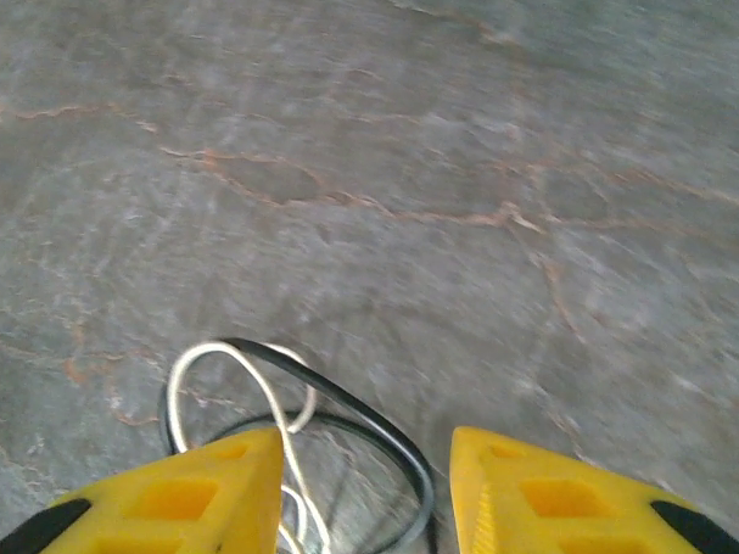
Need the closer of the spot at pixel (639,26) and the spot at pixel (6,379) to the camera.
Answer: The spot at pixel (639,26)
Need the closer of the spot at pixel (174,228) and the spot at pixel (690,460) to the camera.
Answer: The spot at pixel (690,460)
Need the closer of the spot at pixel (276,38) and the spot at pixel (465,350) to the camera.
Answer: The spot at pixel (465,350)
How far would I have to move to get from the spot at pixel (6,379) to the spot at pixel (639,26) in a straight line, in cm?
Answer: Roughly 27.7 centimeters
